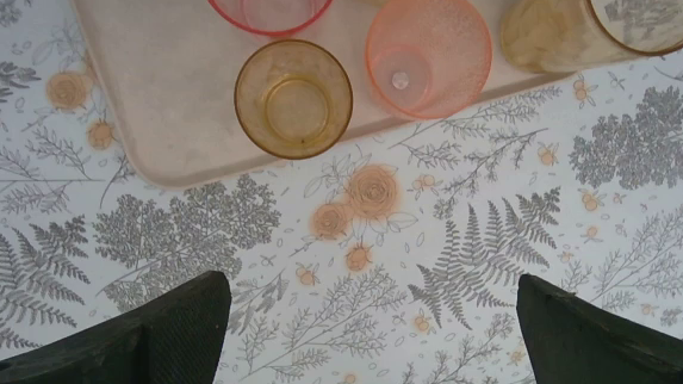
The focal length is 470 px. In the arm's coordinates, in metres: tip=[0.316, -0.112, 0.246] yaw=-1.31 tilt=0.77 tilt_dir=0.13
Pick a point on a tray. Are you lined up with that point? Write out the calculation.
Tray: at (134, 68)
Where the gripper would land if lowered vertically: (338, 215)
Gap right in the picture ≈ -0.153 m
Gap up in the picture ≈ 0.113 m
Picture right, in the arm's axes = (cos(yaw), sin(yaw)) = (cos(-1.31), sin(-1.31)) = (0.258, -0.966)
Picture up, in the arm's axes = (-sin(yaw), cos(yaw)) = (0.966, 0.258)
Move = gap right · picture right + gap up · picture up = -0.153 · (0.258, -0.966) + 0.113 · (0.966, 0.258) = (0.070, 0.177) m
Target = tip + move = (0.316, -0.112) + (0.070, 0.177) = (0.386, 0.065) m
Distance to move = √(0.070² + 0.177²) = 0.190 m
Lined up (within 0.02 m)? 0.190 ≥ 0.02, so no
